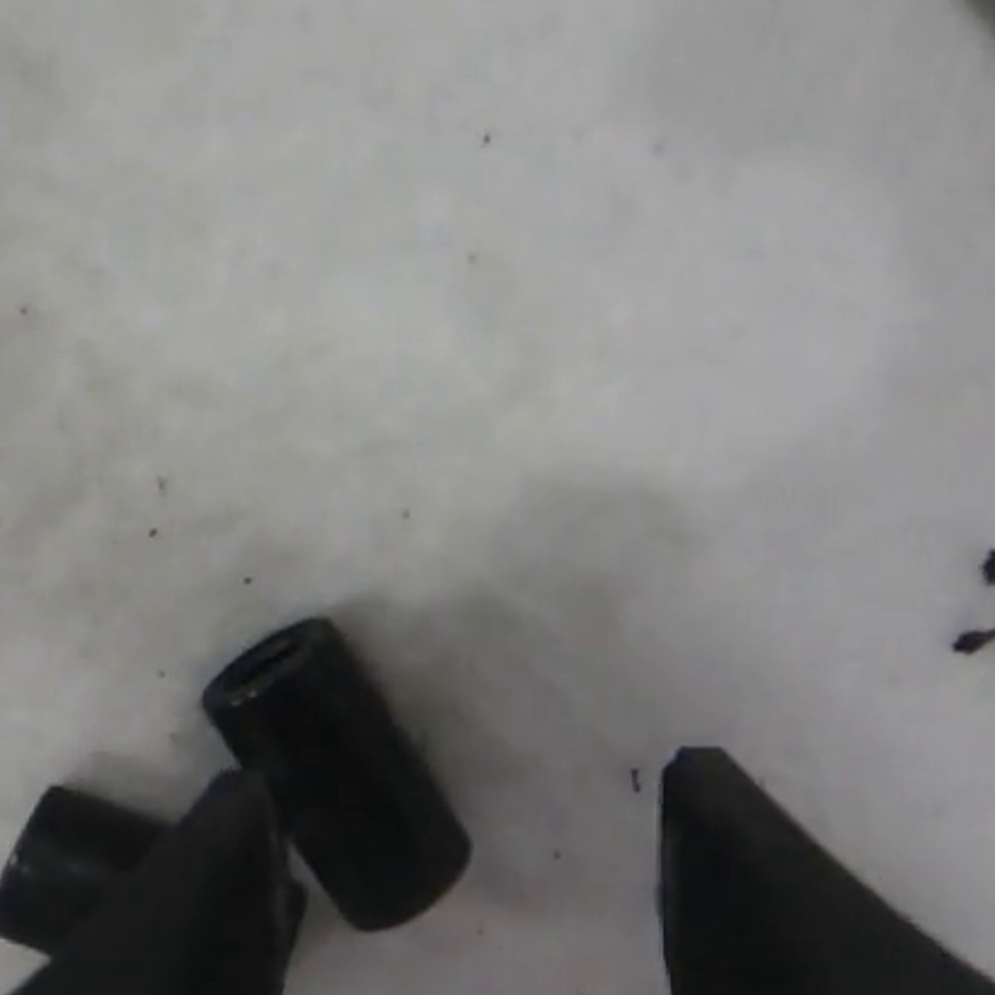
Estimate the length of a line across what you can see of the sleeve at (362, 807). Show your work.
Physical size ≈ 3.7 cm
Edge pixels: (254, 644), (429, 906)
Apparent size = sqrt((429 - 254)^2 + (906 - 644)^2) = 315 px
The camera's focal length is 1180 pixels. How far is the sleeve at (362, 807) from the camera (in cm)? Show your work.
Distance from the camera = focal length * physical size / apparent size = 1180 * 3.7 / 315 = 13.9 cm
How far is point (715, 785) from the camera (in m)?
0.104
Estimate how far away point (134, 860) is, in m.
0.138
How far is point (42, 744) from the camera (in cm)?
14.6
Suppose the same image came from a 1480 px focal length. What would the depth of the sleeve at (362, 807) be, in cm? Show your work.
Distance from the camera = focal length * physical size / apparent size = 1480 * 3.7 / 315 = 17.4 cm
